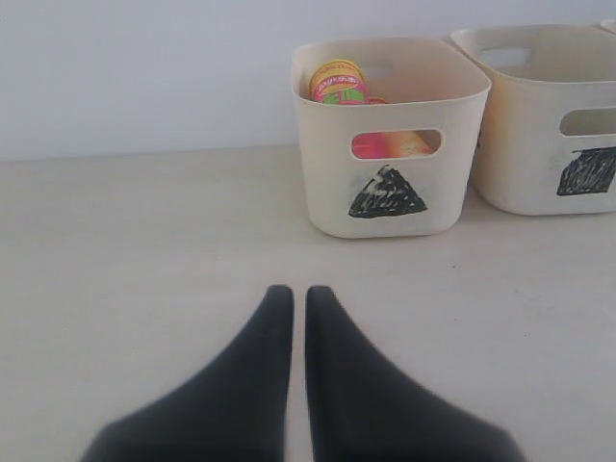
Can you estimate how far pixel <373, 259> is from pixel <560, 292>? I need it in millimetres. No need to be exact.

158

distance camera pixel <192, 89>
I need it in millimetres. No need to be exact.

642

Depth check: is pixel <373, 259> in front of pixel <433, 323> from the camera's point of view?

No.

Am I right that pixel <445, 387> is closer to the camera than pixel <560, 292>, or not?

Yes.

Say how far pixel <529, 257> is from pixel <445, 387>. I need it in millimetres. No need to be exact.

175

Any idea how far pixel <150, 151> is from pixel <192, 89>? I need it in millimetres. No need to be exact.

117

